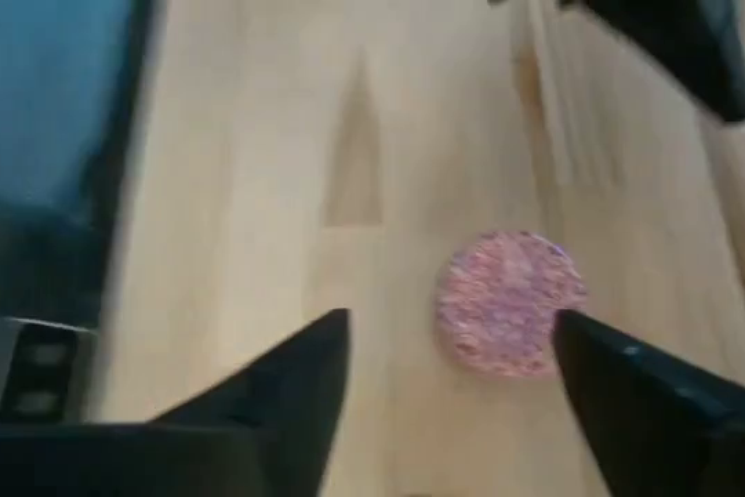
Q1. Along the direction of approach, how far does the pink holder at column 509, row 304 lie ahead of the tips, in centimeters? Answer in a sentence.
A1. The pink holder at column 509, row 304 lies ahead of the gripper tips, along the gripper axis, by 9.8 centimeters.

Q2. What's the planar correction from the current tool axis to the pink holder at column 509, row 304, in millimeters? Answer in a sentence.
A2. Aligning the claw with the pink holder at column 509, row 304 in the tool frame takes 34 millimeters right and 45 millimeters down.

